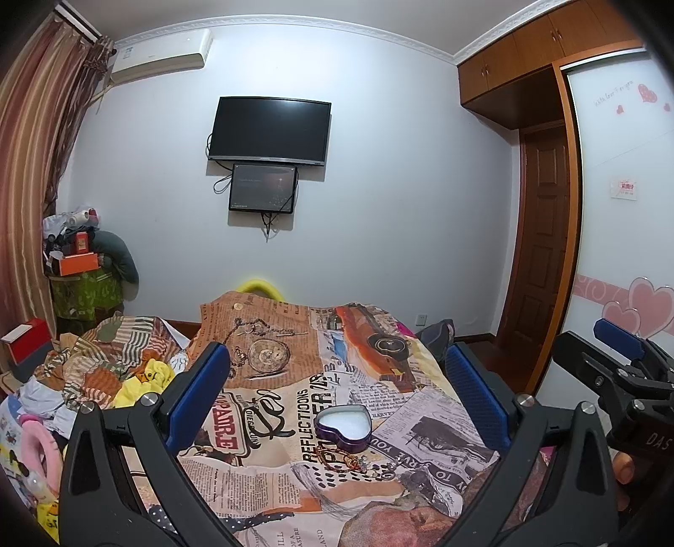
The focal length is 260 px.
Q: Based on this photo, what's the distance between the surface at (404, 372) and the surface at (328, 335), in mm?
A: 292mm
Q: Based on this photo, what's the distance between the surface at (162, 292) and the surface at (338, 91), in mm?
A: 1821mm
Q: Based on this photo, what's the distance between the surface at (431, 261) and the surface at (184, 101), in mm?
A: 2143mm
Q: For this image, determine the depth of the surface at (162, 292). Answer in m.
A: 1.474m
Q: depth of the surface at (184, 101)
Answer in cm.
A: 125.0cm
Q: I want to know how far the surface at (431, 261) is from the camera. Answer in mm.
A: 1849mm
